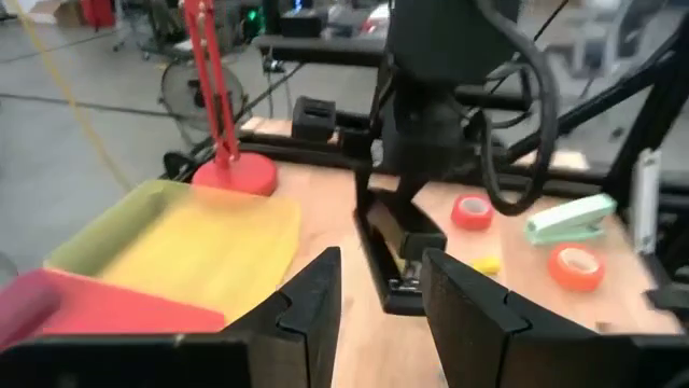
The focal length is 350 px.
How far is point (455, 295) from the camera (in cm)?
7.9
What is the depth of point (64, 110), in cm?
302.2
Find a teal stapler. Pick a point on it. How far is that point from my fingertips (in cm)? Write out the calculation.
Where the fingertips would meet: pixel (379, 259), depth ≈ 11.0 cm
Teal stapler: pixel (567, 222), depth ≈ 49.3 cm
Ahead = object depth - fingertip depth = 49.3 - 11.0 = 38.3 cm
Right of the fingertips ≈ 30.4 cm
Down from the fingertips ≈ 1.6 cm
Distance = √(ahead² + right² + down²) = √(38.3² + 30.4² + 1.6²) = 48.9 cm
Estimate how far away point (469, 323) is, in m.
0.073
